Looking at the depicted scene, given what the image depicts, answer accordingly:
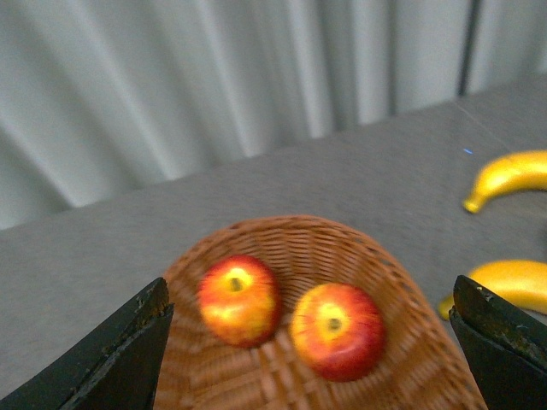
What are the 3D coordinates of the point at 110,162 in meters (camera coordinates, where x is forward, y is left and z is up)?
(0.546, 0.261, 0.076)

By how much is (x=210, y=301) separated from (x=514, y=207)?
0.336 m

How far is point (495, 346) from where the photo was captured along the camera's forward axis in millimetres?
82

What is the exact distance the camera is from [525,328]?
76 mm

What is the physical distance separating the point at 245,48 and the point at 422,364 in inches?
16.42

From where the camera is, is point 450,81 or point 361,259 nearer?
point 361,259

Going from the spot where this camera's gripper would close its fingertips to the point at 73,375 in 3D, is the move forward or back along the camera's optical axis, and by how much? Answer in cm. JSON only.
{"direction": "back", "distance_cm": 3.8}

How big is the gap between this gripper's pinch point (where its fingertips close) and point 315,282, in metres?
0.249

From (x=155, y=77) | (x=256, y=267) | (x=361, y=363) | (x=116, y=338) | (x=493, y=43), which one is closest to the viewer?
(x=116, y=338)

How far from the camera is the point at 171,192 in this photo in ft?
1.739

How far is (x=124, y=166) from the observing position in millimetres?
565

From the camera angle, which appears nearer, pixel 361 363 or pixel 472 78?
pixel 361 363

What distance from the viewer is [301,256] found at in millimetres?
338

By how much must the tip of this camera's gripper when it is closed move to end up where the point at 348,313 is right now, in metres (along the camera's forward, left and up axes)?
(0.142, -0.045, -0.053)

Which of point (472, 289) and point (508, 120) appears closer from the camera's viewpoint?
point (472, 289)

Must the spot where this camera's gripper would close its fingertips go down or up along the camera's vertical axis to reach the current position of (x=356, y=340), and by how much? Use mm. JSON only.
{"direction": "down", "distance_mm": 69}

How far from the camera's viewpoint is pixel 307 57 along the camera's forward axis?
46.0cm

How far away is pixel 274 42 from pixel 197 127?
0.172 meters

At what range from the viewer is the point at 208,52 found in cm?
44.8

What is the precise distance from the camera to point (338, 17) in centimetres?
45.7

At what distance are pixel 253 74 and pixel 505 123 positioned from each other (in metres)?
0.358

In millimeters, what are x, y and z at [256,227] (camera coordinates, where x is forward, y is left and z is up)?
(336, 16, -17)

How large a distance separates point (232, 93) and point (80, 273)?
1.037ft

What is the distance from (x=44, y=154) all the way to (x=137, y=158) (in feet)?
0.416

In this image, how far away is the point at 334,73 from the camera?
51.0cm

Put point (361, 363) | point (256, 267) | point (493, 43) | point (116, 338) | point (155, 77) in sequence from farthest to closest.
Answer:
point (493, 43) → point (155, 77) → point (256, 267) → point (361, 363) → point (116, 338)

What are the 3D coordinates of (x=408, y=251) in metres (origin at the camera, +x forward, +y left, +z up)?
(0.356, -0.142, -0.044)
